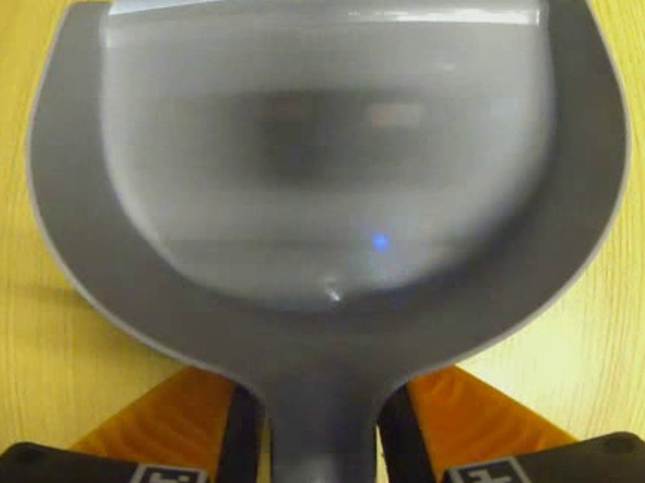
Which one is more distant from the lens: the surface at (580, 191) or the surface at (435, 473)?
Answer: surface at (580, 191)
Is the surface at (101, 125) less than 30 cm out from the lens? Yes or no?
Answer: Yes.
depth of the surface at (294, 34)
Give it in cm.
Answer: 15.3
Find the real distance, not the image one, between the surface at (580, 191) and the surface at (318, 180). Give it in cm.
Answer: 8.8
Estimate the true distance between the surface at (581, 325) and the surface at (294, 34). Give it in cm.
Answer: 16.5
What distance is the surface at (318, 180) from the camera at? Give it in cm.
Answer: 16.0
